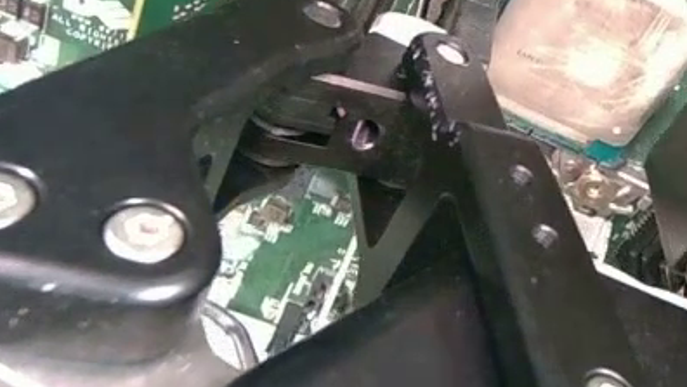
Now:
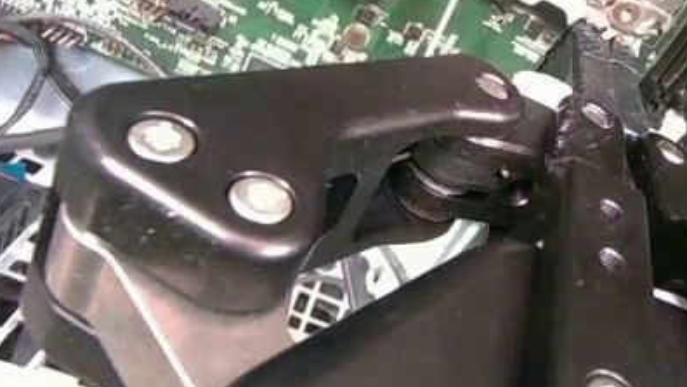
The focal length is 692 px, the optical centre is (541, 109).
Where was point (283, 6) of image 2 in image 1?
hidden
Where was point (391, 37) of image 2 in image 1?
[316, 209]
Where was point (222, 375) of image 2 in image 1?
on the gripper
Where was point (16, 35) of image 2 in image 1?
out of view
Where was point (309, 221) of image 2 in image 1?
on the gripper
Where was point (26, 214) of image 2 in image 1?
out of view
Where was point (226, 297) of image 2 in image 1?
on the gripper
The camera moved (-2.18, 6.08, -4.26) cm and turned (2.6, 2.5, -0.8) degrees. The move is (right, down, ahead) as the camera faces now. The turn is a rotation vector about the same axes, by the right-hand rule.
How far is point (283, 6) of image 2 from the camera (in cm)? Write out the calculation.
In image 1: hidden, so can't triangulate
Depth by eye ~ 22.7 cm
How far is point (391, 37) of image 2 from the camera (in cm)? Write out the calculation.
In image 1: (316, 209)
Lens distortion: small
With the camera's turn undone = (316, 209) rotated by (-2.6, -2.5, 0.8) degrees = (279, 240)
Shift in y = 240 - 37 = 203 px
Pixels from centre = 240 - 109 = 131 px
Depth = (focal length * move down - pixels from centre * move ahead) / shift = (692 * 6.08 - 131 * (-4.26)) / 203 = (4207.36 - (-558.06)) / 203 = 4765.42 / 203 = 23.5 cm
